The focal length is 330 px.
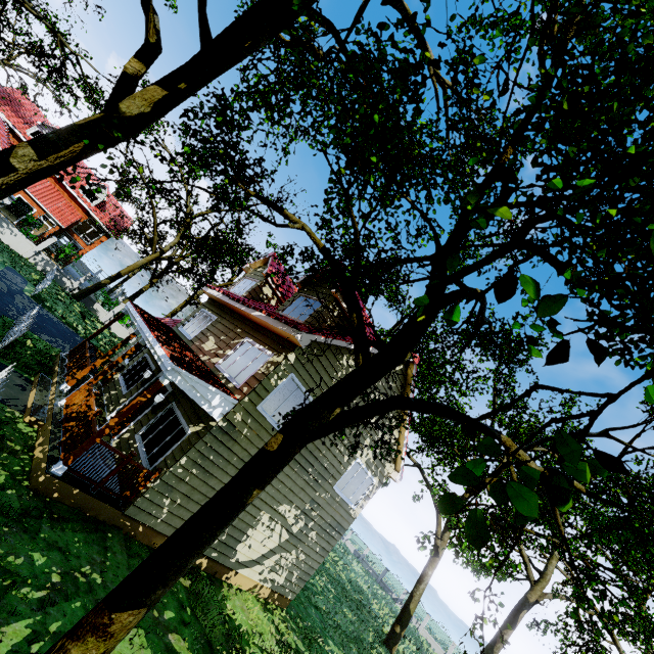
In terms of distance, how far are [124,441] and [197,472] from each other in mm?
3014

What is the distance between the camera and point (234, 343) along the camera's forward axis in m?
11.2

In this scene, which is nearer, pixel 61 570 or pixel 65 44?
pixel 61 570

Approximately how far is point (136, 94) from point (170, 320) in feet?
45.7

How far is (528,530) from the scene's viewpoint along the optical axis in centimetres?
2050

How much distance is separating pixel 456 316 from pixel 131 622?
451 cm

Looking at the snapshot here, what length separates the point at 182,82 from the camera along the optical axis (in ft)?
24.2

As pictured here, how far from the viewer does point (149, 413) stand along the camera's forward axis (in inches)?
405

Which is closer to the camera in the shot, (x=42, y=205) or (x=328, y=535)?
(x=328, y=535)

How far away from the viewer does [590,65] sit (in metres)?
4.12

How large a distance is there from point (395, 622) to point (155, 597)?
23087 millimetres

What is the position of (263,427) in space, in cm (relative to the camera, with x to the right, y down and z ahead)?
(-183, 288, 937)

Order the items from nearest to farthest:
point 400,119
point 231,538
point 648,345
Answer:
point 400,119, point 648,345, point 231,538

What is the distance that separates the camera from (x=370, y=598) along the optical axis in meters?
27.4

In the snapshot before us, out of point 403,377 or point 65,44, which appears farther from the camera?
point 65,44

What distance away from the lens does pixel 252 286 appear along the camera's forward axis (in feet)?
46.5

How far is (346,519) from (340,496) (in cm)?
137

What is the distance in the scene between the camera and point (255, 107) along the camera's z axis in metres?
12.1

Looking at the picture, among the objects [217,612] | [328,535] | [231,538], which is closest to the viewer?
[217,612]

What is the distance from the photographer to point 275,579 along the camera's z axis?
1119cm

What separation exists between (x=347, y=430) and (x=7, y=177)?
1068 centimetres

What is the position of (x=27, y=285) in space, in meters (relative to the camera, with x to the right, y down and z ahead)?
(-17.07, -2.36, 18.61)

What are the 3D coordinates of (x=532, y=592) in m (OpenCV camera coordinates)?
(15.20, 19.58, 24.14)
